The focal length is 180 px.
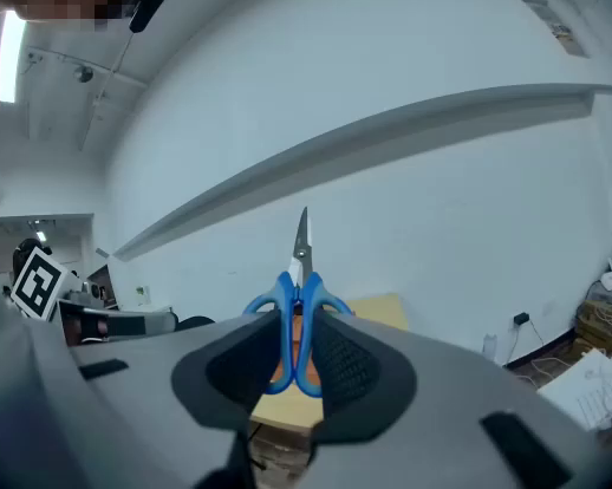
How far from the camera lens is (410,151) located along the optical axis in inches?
26.16

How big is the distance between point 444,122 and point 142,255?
2.876 metres

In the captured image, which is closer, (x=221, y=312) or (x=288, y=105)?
(x=288, y=105)

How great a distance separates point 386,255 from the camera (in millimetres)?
792

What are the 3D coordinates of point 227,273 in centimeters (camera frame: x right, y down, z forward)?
(-53.1, 20.5, 115.2)

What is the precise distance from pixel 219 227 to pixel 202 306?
2.417ft

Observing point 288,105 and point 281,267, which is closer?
point 288,105

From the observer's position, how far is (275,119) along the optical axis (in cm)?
68.8

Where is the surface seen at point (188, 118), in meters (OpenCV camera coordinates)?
(-0.789, -0.829, 0.877)

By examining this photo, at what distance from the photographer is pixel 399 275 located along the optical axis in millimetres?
788

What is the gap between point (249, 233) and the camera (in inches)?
40.31

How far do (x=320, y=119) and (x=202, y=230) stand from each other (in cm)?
106.4

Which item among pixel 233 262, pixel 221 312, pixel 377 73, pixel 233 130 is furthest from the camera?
pixel 221 312

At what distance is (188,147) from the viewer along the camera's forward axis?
2.965 feet

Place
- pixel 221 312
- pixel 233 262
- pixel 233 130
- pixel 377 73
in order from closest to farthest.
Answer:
1. pixel 377 73
2. pixel 233 130
3. pixel 233 262
4. pixel 221 312

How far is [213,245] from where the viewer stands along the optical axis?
1.155m

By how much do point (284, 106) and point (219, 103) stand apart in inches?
18.25

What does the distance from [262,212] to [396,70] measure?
0.941 metres

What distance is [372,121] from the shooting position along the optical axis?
0.598 m

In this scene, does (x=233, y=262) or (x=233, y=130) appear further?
(x=233, y=262)

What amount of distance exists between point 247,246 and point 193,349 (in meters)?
1.037

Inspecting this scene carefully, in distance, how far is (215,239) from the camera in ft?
3.724

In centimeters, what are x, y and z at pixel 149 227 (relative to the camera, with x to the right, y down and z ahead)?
(-134.9, -11.5, 122.5)
